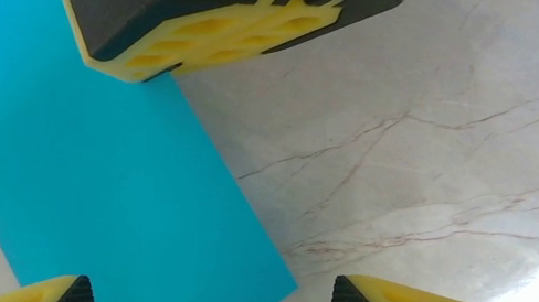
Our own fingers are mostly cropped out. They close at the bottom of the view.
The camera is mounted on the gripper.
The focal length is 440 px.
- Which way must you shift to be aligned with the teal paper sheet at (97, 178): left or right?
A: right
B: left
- B
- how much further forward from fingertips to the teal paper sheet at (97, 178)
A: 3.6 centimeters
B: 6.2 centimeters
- B
